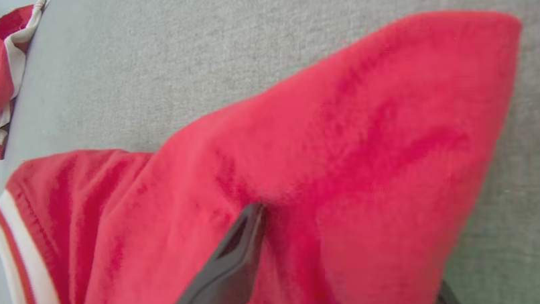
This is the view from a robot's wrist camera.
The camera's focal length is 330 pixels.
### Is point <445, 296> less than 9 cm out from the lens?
yes

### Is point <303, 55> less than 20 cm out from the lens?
yes

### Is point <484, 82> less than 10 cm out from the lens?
yes

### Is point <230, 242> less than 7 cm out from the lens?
no

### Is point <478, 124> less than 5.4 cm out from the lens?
no

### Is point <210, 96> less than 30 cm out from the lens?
yes

